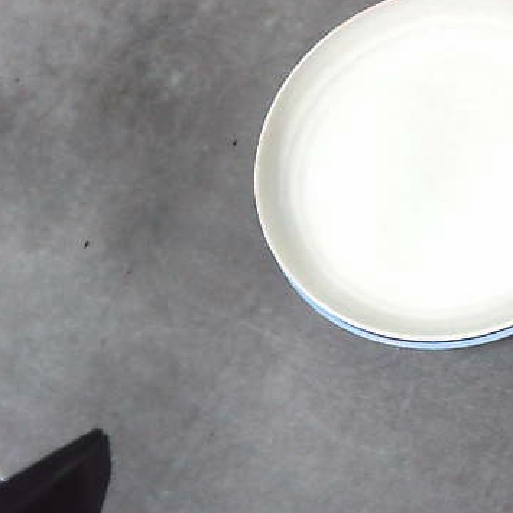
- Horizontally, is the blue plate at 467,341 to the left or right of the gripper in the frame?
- right
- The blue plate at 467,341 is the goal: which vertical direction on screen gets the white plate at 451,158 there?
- down
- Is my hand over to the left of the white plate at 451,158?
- yes
